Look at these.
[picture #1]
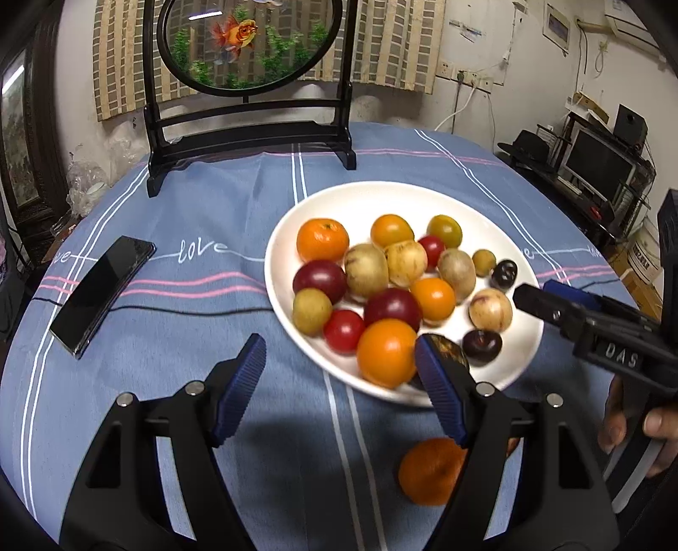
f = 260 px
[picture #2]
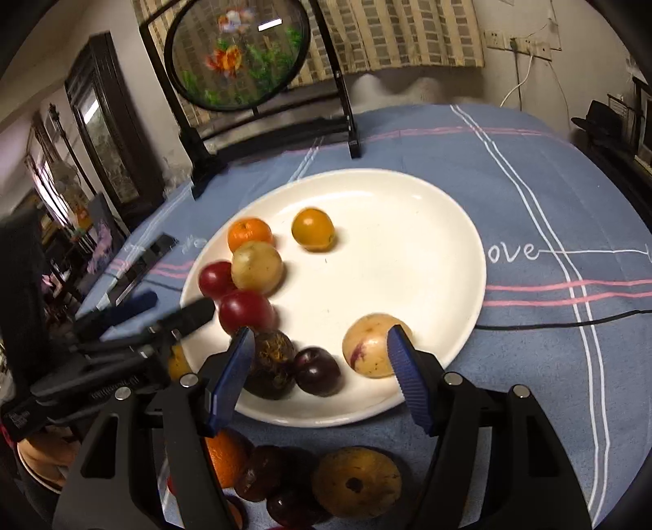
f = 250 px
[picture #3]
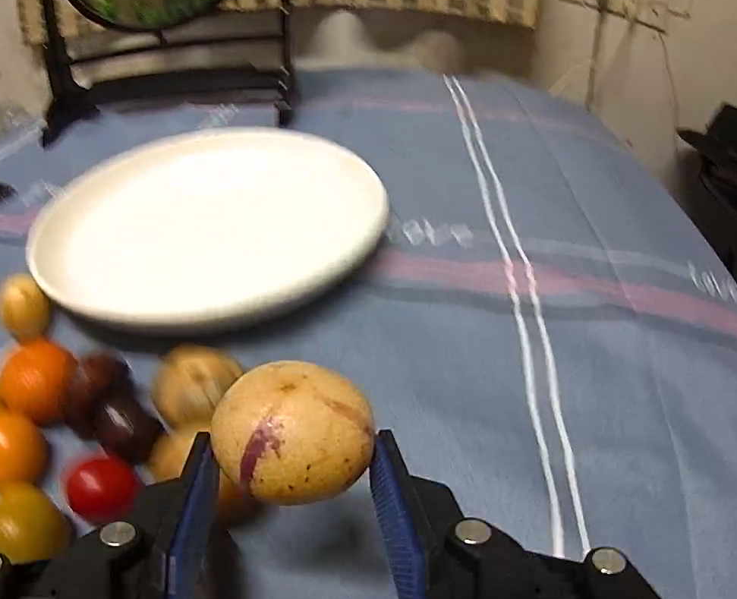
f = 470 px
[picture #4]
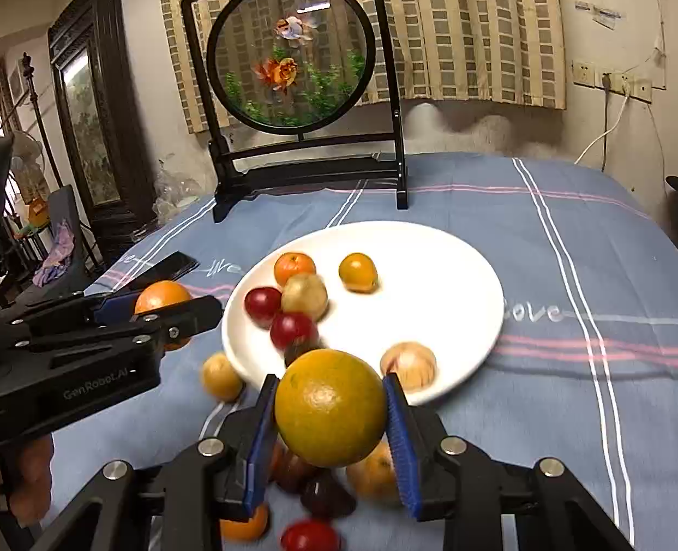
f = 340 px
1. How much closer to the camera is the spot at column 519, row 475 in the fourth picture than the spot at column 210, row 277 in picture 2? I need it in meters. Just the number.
0.137
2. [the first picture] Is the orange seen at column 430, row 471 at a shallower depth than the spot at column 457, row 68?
Yes.
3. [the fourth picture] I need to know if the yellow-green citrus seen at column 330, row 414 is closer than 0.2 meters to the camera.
Yes.
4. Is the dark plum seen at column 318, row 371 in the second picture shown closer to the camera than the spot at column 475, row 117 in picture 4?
Yes.
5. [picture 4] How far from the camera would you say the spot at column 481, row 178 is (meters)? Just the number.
0.532
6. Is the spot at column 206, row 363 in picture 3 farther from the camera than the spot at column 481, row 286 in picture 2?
Yes.
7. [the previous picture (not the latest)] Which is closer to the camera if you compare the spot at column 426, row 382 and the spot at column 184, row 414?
spot at column 184, row 414
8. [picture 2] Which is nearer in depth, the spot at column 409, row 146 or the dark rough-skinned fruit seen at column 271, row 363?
dark rough-skinned fruit seen at column 271, row 363
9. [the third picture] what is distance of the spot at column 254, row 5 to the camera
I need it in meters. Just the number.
0.894
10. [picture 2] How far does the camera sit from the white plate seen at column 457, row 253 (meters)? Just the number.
0.167
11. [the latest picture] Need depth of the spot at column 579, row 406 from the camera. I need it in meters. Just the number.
0.187
